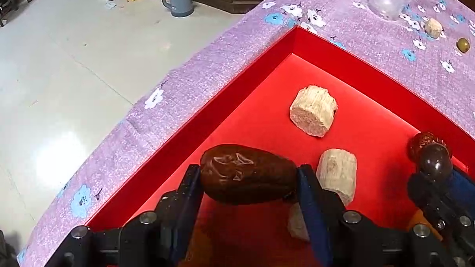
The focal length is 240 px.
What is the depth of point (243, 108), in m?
0.192
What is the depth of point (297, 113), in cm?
17.3
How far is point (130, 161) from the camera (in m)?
0.153
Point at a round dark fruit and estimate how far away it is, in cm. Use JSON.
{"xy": [435, 164], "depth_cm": 10.4}
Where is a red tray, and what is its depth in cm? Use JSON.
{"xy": [379, 114], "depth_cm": 19.8}
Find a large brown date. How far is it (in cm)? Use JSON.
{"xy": [236, 175], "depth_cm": 10.2}
